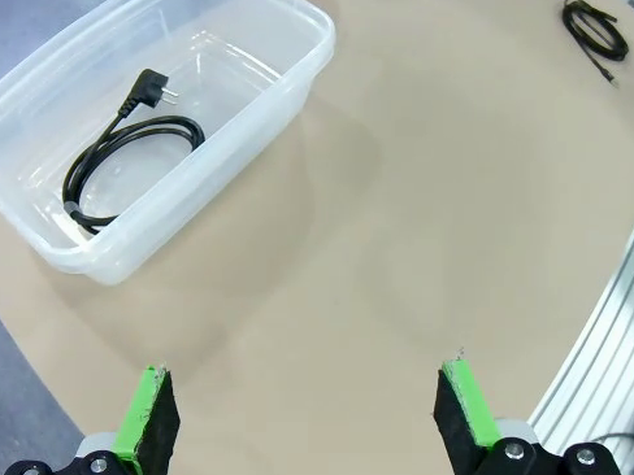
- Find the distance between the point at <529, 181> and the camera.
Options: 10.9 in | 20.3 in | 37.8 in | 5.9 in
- 20.3 in
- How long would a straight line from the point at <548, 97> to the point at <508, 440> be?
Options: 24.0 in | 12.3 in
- 24.0 in
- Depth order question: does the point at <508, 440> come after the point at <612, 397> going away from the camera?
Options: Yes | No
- No
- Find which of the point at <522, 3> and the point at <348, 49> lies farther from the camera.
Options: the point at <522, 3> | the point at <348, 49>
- the point at <522, 3>
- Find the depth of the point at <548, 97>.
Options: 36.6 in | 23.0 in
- 23.0 in
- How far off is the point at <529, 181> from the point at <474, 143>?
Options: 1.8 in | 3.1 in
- 3.1 in
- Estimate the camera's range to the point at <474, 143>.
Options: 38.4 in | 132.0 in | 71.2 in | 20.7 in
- 20.7 in
